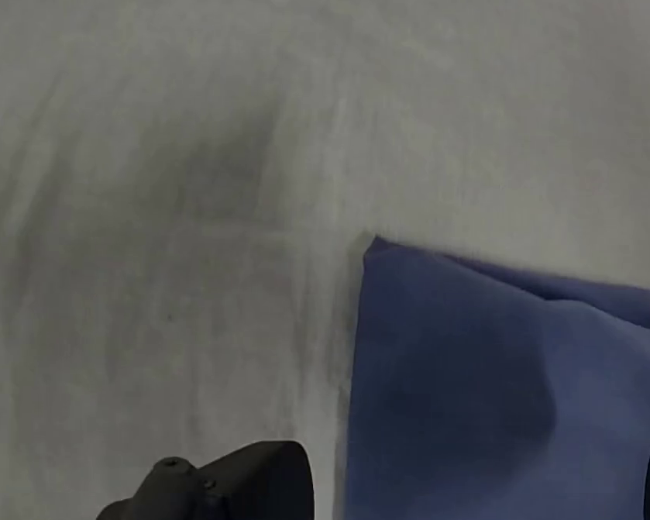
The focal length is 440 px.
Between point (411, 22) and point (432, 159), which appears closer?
point (432, 159)

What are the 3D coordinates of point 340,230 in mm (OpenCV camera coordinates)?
(6, -11, 165)

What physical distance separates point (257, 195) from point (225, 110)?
0.124ft

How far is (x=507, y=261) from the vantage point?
0.184 metres

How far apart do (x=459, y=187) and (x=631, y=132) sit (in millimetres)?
186

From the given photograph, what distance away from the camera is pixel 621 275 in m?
0.208

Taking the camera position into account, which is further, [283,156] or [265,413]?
[283,156]

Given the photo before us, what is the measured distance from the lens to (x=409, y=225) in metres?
0.175

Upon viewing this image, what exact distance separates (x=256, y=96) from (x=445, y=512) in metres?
0.170

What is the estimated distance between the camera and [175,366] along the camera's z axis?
13.4 centimetres

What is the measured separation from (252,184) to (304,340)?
5.8 cm

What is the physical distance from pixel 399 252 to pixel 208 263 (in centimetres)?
6.9

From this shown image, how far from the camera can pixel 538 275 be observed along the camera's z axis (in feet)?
0.609

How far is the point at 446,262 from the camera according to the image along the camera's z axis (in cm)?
16.2

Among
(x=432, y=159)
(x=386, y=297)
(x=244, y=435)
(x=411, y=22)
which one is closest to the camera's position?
(x=244, y=435)

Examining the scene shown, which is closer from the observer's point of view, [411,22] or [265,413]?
[265,413]

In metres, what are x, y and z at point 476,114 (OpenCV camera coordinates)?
(0.075, -0.076, 0.207)

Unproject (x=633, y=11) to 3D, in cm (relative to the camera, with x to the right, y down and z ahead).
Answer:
(31.3, -28.1, 34.1)

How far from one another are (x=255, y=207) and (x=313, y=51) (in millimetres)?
81

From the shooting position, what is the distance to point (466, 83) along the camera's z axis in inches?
8.33

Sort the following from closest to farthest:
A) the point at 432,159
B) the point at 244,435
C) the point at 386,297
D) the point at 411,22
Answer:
the point at 244,435 → the point at 386,297 → the point at 432,159 → the point at 411,22

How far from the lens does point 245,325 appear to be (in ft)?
0.476

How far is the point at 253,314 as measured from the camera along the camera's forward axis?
14.7cm
